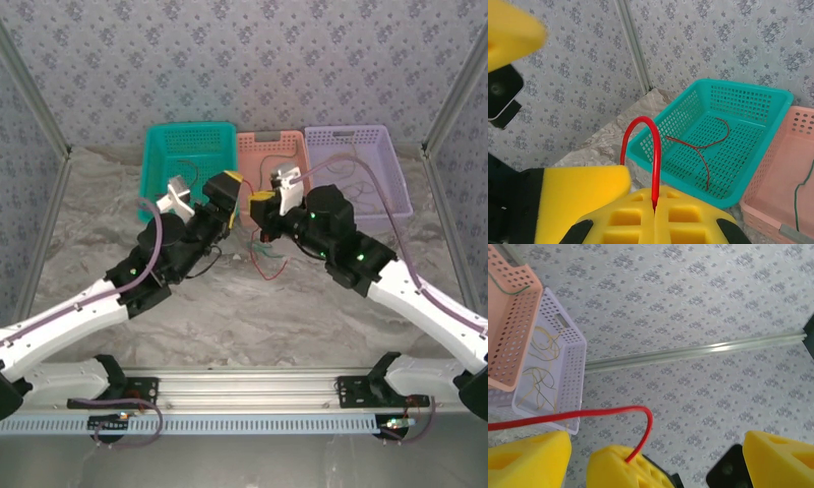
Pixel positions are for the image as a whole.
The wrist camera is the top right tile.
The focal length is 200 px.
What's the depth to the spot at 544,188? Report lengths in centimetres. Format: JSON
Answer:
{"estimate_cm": 12.2}
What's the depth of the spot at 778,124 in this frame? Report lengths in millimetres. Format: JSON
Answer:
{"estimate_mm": 400}
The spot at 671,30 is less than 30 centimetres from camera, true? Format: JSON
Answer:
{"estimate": false}
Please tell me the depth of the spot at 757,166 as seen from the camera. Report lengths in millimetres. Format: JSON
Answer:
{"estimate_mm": 341}
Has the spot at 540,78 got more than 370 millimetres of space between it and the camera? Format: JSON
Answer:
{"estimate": true}
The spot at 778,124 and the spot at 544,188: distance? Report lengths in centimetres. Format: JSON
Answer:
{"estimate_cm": 42.7}
